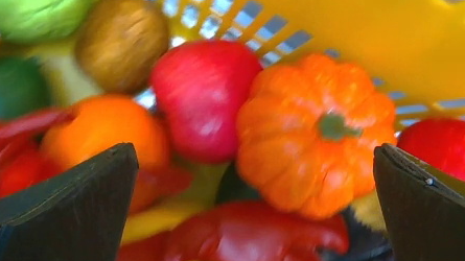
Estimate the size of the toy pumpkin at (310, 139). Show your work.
Physical span ≈ 7.4 cm
Edges: (238, 139), (394, 139)
Apparent span = 394 − 238 = 156 px
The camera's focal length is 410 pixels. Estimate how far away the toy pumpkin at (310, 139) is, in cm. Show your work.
Distance from the camera = focal length × physical span ÷ apparent span = 410 × 7.4 ÷ 156 = 19.4 cm
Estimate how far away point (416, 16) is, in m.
0.150
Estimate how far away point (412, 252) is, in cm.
11.4
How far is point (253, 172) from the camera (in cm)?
19.5
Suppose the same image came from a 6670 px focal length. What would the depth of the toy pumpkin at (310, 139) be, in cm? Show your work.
Distance from the camera = focal length × physical span ÷ apparent span = 6670 × 7.4 ÷ 156 = 316.4 cm
